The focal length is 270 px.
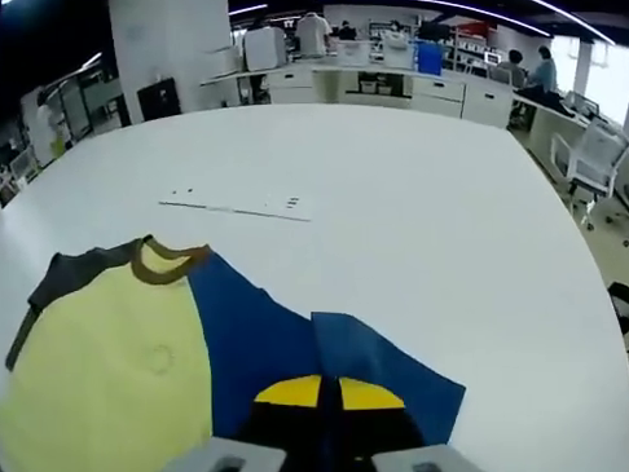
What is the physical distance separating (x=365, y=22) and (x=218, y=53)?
13.720ft

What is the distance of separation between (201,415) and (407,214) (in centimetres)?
32.8

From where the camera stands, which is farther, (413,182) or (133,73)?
(133,73)

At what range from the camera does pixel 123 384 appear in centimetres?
17.9

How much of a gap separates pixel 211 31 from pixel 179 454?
11.549 feet

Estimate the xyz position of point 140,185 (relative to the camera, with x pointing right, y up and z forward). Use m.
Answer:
(-0.377, 0.113, 0.498)

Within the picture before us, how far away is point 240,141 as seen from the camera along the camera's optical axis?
602mm

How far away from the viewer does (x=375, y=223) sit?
340mm

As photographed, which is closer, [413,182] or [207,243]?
[207,243]

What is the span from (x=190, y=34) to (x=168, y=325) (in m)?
3.155

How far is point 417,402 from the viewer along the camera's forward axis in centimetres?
14.8

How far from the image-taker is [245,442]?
0.192 ft

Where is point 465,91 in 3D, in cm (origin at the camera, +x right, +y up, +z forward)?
(109.5, 108.7, 158.3)

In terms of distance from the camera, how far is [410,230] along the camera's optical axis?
32.4 cm

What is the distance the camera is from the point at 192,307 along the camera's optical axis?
0.250 meters

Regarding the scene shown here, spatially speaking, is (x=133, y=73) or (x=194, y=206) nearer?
(x=194, y=206)

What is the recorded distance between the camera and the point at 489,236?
0.307 metres
